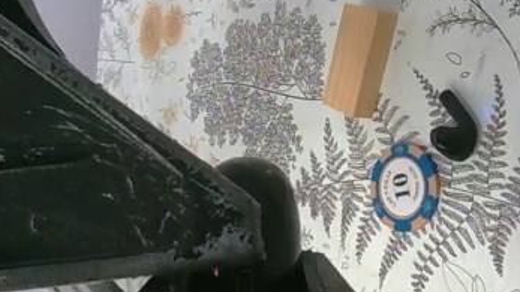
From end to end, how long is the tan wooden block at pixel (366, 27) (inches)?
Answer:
about 1.9 in
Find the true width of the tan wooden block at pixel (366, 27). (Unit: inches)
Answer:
about 1.0 in
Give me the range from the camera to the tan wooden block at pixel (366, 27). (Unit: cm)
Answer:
about 29.7 cm
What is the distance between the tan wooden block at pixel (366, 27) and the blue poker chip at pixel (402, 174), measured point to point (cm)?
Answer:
about 6.9 cm
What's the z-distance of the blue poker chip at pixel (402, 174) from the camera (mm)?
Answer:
about 292 mm
